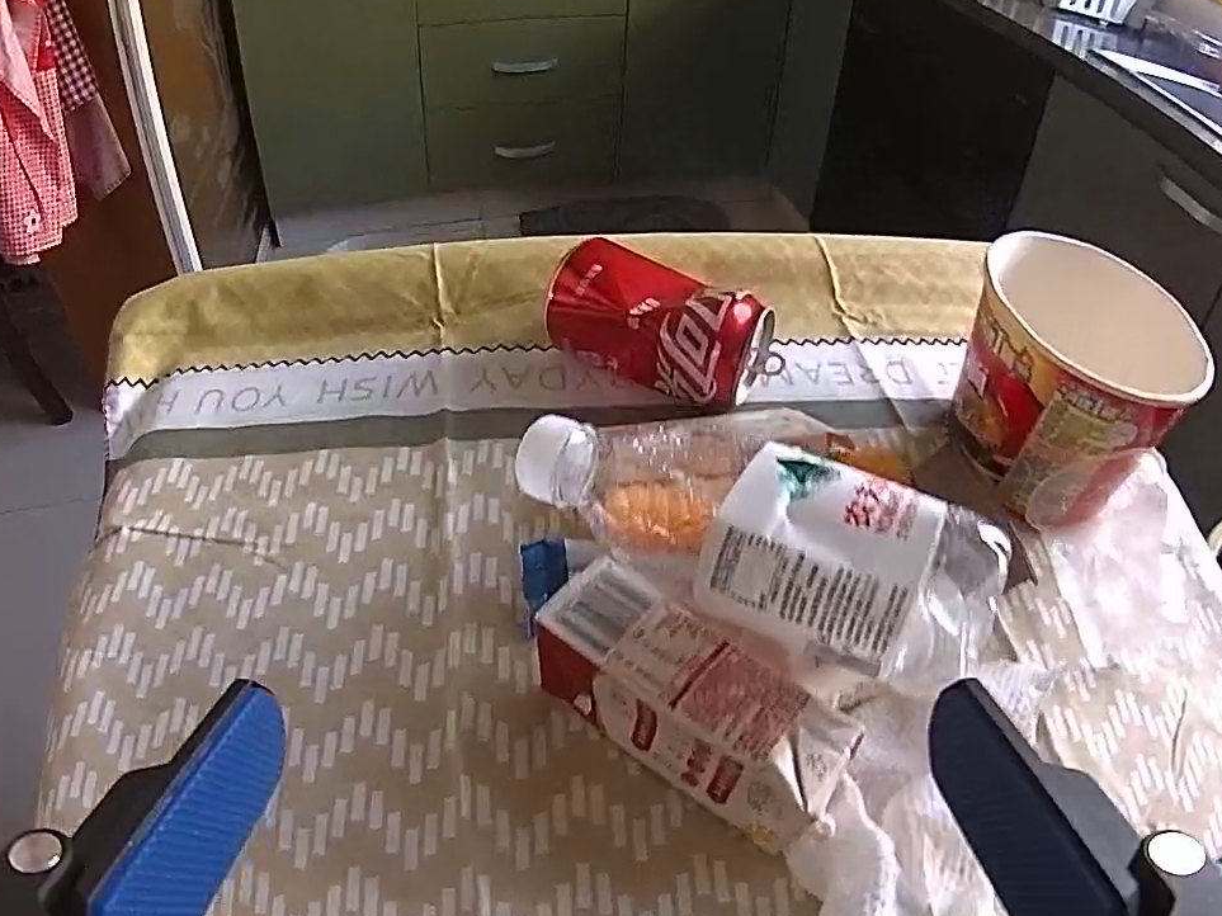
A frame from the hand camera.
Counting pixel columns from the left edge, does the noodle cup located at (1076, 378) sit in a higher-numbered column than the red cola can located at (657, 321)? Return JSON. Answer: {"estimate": "yes"}
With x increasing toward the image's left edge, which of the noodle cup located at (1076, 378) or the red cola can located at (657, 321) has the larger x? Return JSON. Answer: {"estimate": "the red cola can"}
